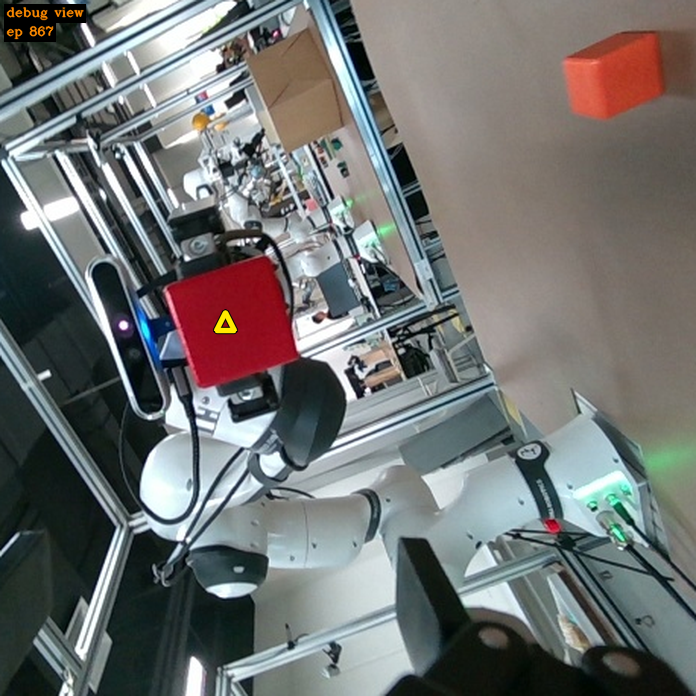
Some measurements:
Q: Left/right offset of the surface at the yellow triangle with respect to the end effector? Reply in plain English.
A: The side offset from the fingertips to the surface at the yellow triangle works out to 0.8 centimetres left.
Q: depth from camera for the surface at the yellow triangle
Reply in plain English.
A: The surface at the yellow triangle is at a depth of 29.0 centimetres.
